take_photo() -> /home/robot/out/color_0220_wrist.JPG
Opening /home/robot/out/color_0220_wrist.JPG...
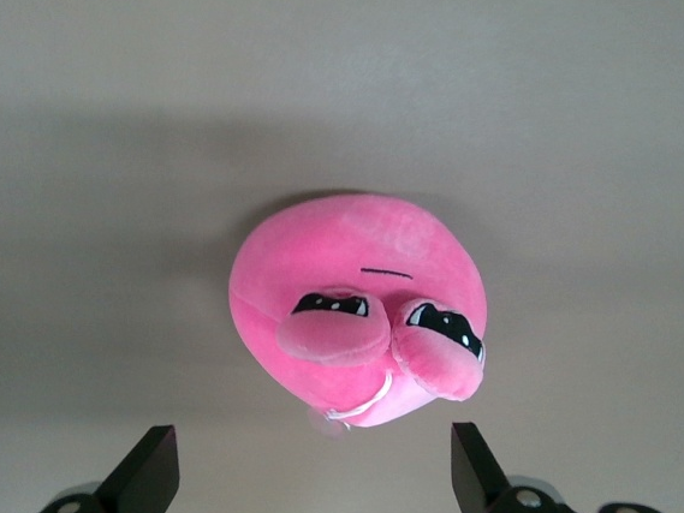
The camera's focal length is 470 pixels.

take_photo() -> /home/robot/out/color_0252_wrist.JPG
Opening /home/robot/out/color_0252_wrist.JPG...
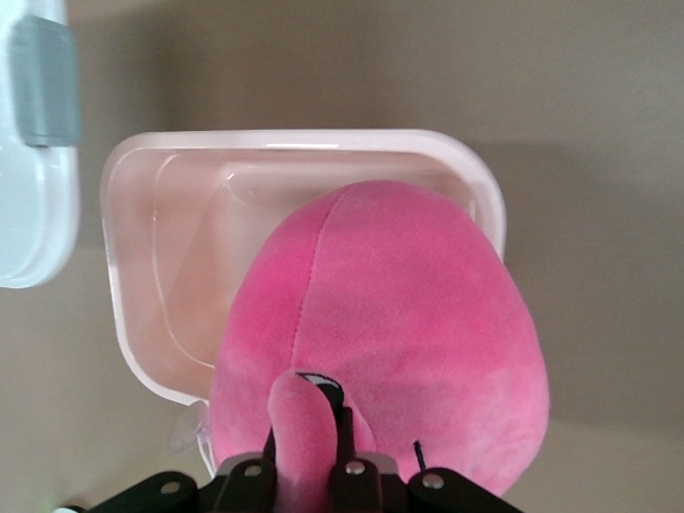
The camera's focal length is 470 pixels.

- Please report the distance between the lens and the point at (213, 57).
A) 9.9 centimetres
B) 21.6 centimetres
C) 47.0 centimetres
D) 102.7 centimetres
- C)
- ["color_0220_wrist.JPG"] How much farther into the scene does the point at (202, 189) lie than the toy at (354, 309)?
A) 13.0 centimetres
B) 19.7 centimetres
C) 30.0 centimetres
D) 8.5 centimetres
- A)
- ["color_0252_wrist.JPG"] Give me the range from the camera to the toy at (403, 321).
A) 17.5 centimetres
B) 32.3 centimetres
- A)
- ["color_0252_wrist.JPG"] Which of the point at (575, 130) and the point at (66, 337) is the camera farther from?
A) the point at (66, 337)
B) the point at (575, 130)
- A)
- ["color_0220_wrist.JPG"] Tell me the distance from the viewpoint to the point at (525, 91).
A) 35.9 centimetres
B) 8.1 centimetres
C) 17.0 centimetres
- A)
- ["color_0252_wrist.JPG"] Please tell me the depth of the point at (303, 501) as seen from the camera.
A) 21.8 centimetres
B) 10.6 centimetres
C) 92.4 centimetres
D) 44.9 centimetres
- B)
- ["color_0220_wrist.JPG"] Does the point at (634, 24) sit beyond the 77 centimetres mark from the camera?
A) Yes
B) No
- B)
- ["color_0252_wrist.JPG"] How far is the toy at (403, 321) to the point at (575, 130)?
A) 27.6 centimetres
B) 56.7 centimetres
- A)
